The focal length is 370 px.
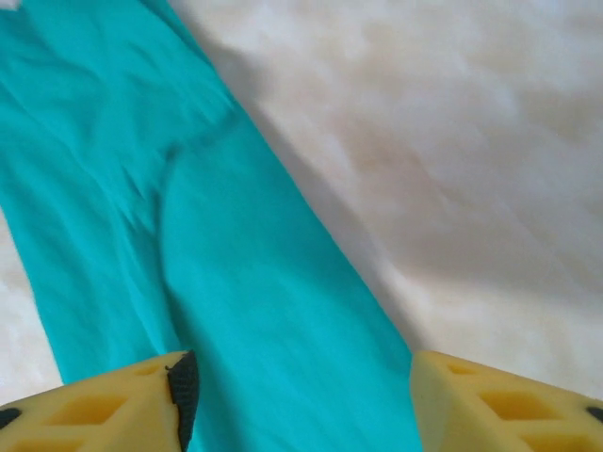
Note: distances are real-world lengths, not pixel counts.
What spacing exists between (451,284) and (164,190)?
14.8 centimetres

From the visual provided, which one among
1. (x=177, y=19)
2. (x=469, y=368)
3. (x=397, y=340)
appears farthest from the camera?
(x=177, y=19)

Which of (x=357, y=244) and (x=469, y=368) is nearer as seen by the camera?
(x=469, y=368)

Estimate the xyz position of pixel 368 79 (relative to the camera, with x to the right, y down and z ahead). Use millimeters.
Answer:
(36, -81, 198)

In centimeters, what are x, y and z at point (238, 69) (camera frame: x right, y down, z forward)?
(-3.7, -9.4, 21.6)

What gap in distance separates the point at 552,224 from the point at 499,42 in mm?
96

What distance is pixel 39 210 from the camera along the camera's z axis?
0.23m

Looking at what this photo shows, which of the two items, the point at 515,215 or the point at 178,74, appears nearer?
the point at 515,215

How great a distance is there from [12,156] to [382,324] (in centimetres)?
25.3

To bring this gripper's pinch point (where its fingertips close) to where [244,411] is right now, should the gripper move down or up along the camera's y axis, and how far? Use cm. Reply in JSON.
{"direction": "down", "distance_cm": 5.0}

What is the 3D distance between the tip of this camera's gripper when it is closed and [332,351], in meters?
0.07

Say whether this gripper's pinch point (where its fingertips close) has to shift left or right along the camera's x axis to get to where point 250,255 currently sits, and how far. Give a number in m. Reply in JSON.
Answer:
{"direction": "left", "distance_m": 0.025}

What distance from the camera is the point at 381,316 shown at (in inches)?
6.50

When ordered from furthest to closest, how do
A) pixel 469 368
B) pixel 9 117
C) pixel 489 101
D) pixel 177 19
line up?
1. pixel 9 117
2. pixel 177 19
3. pixel 489 101
4. pixel 469 368

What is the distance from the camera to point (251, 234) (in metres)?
0.18

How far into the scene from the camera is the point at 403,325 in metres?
0.17

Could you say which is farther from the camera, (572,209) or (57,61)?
(57,61)

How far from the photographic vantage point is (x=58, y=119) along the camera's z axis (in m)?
0.22

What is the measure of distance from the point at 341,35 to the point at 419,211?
0.11m

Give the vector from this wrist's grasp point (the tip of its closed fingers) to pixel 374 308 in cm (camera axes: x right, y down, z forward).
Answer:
(3.2, 0.0, 7.3)

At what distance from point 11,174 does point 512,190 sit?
0.961 ft

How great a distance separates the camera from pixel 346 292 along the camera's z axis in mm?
168

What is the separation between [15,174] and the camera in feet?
0.77

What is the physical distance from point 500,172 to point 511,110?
0.105 feet

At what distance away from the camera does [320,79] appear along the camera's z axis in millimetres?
204

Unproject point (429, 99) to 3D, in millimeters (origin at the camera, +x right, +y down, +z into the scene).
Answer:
(65, -67, 189)

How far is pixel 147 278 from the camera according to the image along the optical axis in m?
0.18
